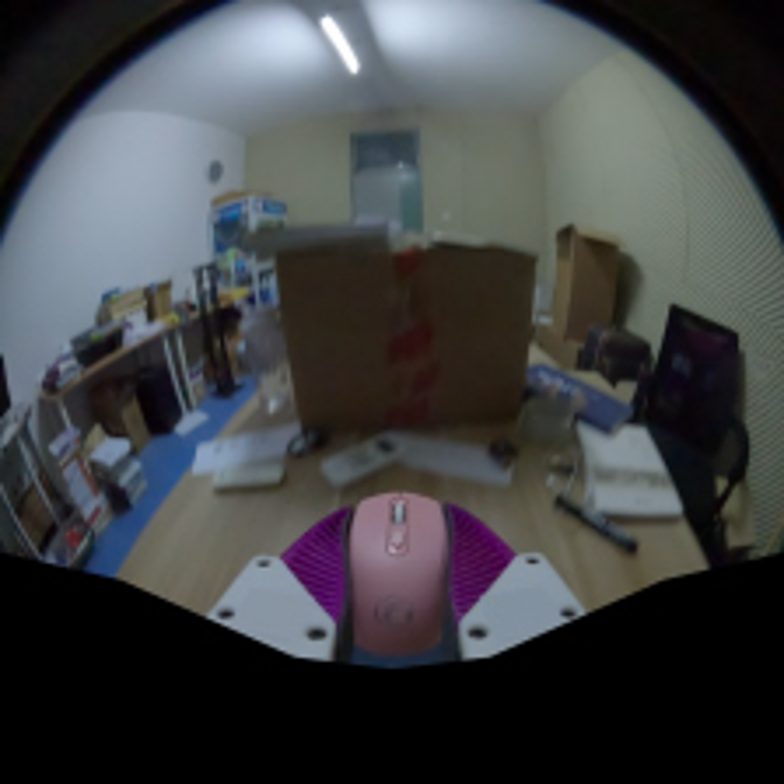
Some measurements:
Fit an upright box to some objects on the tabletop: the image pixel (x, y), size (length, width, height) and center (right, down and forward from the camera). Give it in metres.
- black marker pen: [593, 519]; [0.146, 0.024, 0.017]; [0.267, 0.172, 0.297] m

